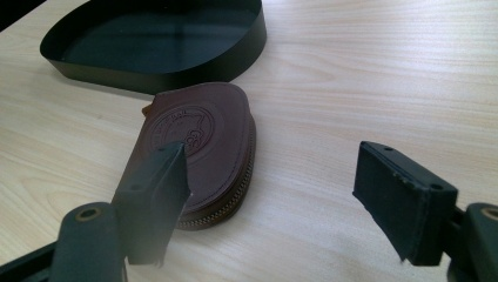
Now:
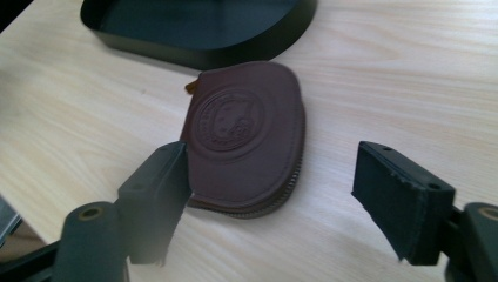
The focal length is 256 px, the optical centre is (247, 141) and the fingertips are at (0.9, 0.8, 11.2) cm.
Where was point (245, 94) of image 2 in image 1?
[197, 110]
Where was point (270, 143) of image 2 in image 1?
[219, 151]
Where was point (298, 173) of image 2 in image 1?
[249, 180]
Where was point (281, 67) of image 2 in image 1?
[231, 86]
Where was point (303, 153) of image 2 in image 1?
[254, 163]
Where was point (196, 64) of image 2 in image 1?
[153, 88]
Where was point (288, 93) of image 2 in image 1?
[237, 106]
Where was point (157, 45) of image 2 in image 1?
[116, 71]
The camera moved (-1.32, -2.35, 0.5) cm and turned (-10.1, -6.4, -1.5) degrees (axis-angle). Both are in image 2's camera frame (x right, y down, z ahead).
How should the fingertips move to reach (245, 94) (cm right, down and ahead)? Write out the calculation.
Match in image 1: (197, 110)
Lens distortion: small
With the camera's turn undone = (197, 110) rotated by (10.1, 6.4, 1.5) degrees = (226, 63)
Shift in y = 63 - 94 = -31 px
Pixels from centre = 63 - 141 = -78 px
Depth = (focal length * move down - pixels from centre * move ahead) / shift = (256 * (-2.35) - (-78) * 0.5) / (-31) = (-601.6 - (-39)) / (-31) = -562.6 / (-31) = 18.1 cm
Right of the camera = (x - centre x) * depth / focal length = (245 - 247) * 18.1 / 256 = -0.1 cm
Down from the camera = (y - centre y) * depth / focal length = (94 - 141) * 18.1 / 256 = -3.3 cm
Offset = (right, down, depth) - fingertips = (-0.1, -3.3, 18.1) - (0.9, 0.8, 11.2) = (-1.0, -4.1, 6.9) cm
Between the fingers? no
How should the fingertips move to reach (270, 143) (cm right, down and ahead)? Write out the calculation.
Match in image 1: (219, 151)
Lens distortion: small
With the camera's turn undone = (219, 151) rotated by (10.1, 6.4, 1.5) degrees = (248, 105)
Shift in y = 105 - 143 = -38 px
Pixels from centre = 105 - 141 = -36 px
Depth = (focal length * move down - pixels from centre * move ahead) / shift = (256 * (-2.35) - (-36) * 0.5) / (-38) = (-601.6 - (-18)) / (-38) = -583.6 / (-38) = 15.4 cm
Right of the camera = (x - centre x) * depth / focal length = (270 - 247) * 15.4 / 256 = 1.4 cm
Down from the camera = (y - centre y) * depth / focal length = (143 - 141) * 15.4 / 256 = 0.1 cm
Offset = (right, down, depth) - fingertips = (1.4, 0.1, 15.4) - (0.9, 0.8, 11.2) = (0.5, -0.7, 4.2) cm
Between the fingers? no
